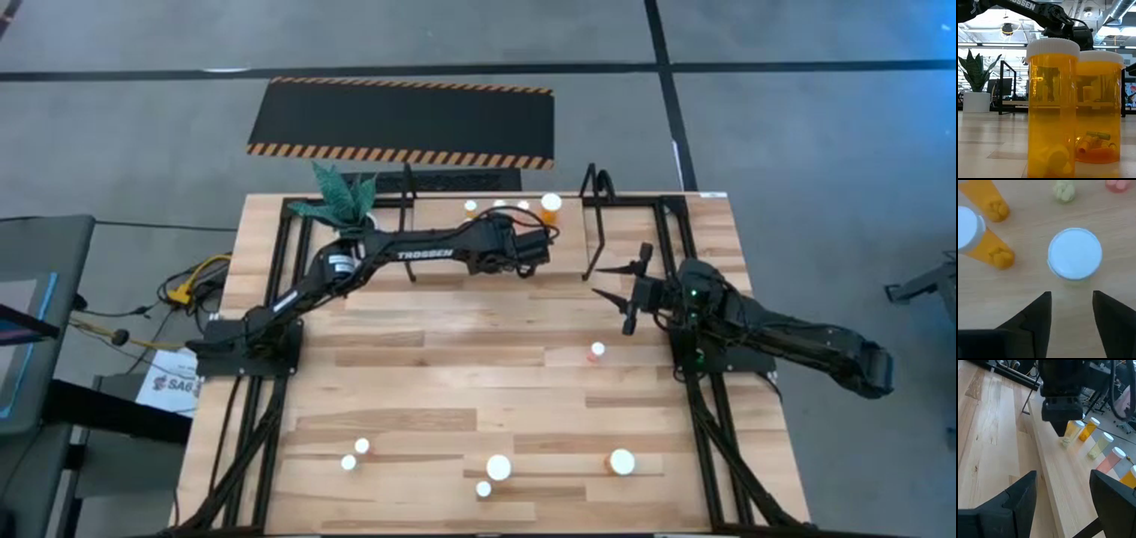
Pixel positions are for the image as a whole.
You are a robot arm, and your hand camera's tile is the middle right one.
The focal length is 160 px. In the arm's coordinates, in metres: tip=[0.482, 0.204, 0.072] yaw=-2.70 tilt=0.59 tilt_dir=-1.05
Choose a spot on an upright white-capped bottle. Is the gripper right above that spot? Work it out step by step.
Upright white-capped bottle: at (1074, 254)
Going straight down, the gripper lands at: (1071, 300)
Gap right in the image ~ 0.001 m
Gap up in the image ~ 0.018 m
Image right, in the arm's axes = (cos(yaw), sin(yaw)) = (cos(-2.70), sin(-2.70)) = (-0.904, -0.427)
Image up, in the arm's axes = (-sin(yaw), cos(yaw)) = (0.427, -0.904)
Move = gap right * image right + gap up * image up = 0.001 * (-0.904, -0.427) + 0.018 * (0.427, -0.904) = (0.007, -0.017) m
New position = tip + move = (0.482, 0.204) + (0.007, -0.017) = (0.489, 0.187) m
Length of the move = sqrt(0.007**2 + (-0.017)**2) = 0.018 m
Lined up (within 0.02 m)? 0.018 < 0.02, so yes
